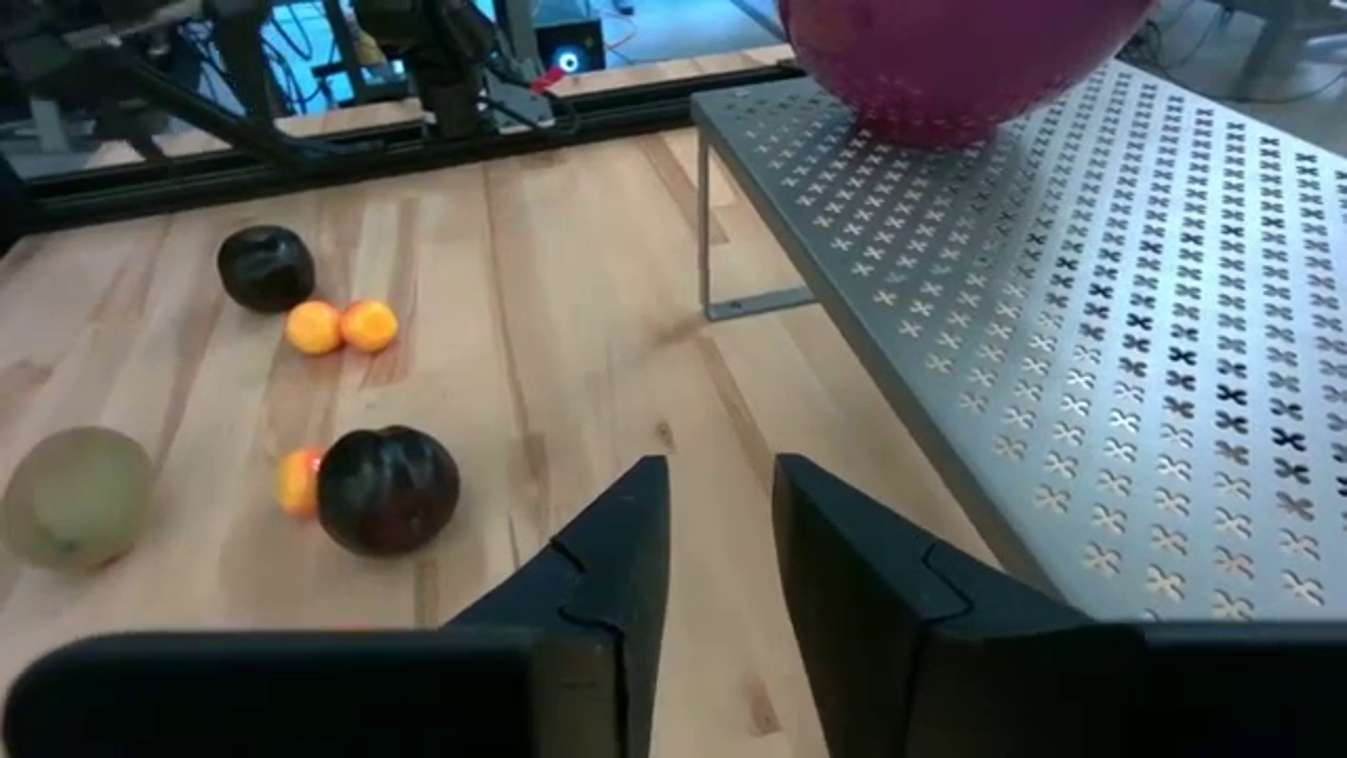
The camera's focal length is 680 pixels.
How wide is the small orange fruit at pixel (316, 318), so I know how far to open the claw? Round it.
Approximately 3 cm
Tell me the distance from the viewpoint to the dark ball at pixel (264, 260). Round it.
Approximately 44 cm
The small orange fruit at pixel (316, 318) — depth? Round it.
Approximately 41 cm
